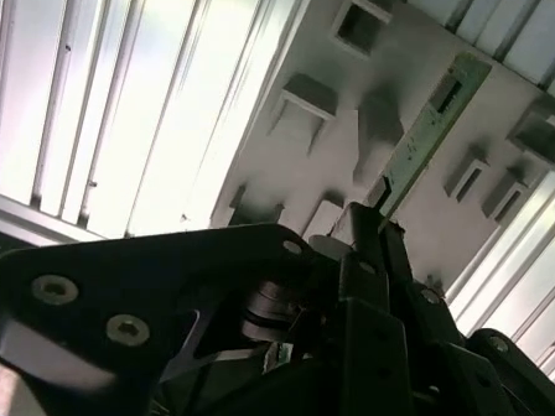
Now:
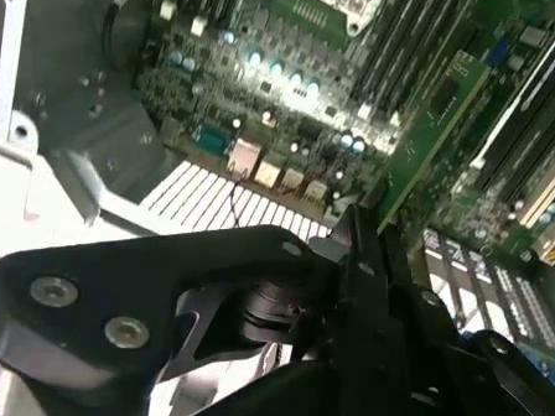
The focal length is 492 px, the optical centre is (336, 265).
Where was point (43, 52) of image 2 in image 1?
out of view
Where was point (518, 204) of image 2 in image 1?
out of view
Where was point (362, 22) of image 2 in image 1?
out of view
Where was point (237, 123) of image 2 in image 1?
out of view
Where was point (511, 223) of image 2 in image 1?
out of view
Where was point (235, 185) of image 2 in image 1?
out of view
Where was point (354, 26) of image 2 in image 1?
out of view
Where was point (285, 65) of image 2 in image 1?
out of view
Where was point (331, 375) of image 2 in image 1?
on the gripper
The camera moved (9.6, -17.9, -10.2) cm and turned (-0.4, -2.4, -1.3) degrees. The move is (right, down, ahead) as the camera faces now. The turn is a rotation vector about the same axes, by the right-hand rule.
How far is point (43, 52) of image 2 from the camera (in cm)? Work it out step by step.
Match in image 1: out of view, so can't triangulate
Depth by eye ≈ 22.0 cm
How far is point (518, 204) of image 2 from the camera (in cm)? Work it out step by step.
Match in image 1: out of view, so can't triangulate
Depth by eye ≈ 34.8 cm
